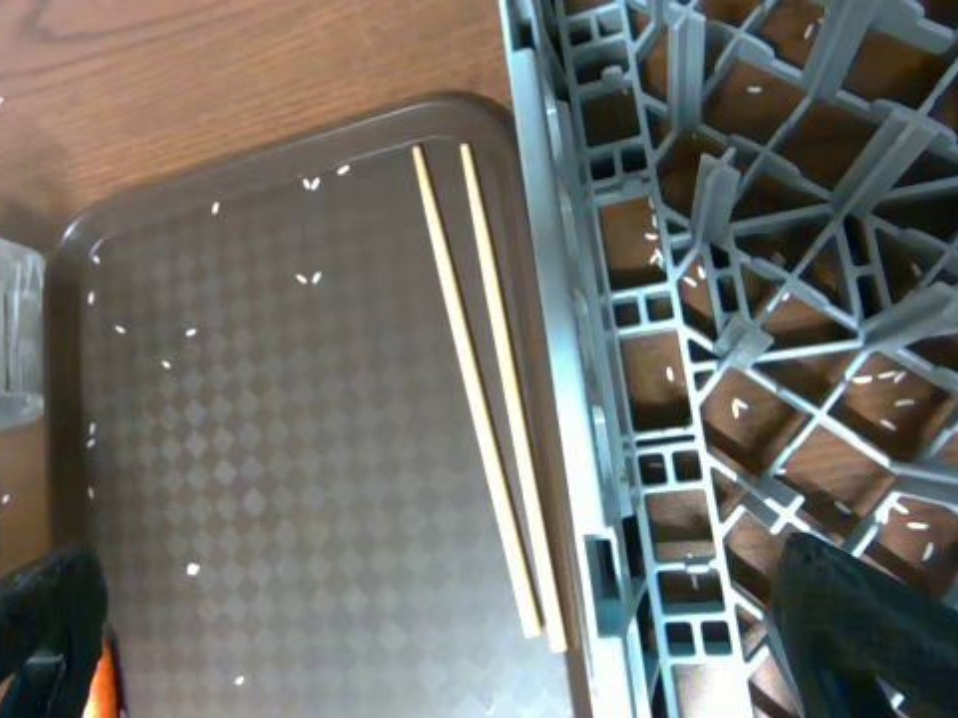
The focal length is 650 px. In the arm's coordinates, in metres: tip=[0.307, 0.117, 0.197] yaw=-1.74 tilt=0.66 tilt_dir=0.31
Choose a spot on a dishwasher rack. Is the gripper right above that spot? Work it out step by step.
Dishwasher rack: pixel (813, 300)
Spot straight below the gripper: (566, 522)
Offset right in the image ≈ 0.085 m
Offset up in the image ≈ 0.079 m
Image right, in the arm's axes = (cos(yaw), sin(yaw)) = (cos(-1.74), sin(-1.74)) = (-0.168, -0.986)
Image up, in the arm's axes = (-sin(yaw), cos(yaw)) = (0.986, -0.168)
Move = offset right × image right + offset up × image up = 0.085 × (-0.168, -0.986) + 0.079 × (0.986, -0.168) = (0.064, -0.097) m
New position = tip + move = (0.307, 0.117) + (0.064, -0.097) = (0.371, 0.020) m
Length of the move = √(0.064² + (-0.097)²) = 0.116 m
Lined up (within 0.02 m)? 0.116 ≥ 0.02, so no
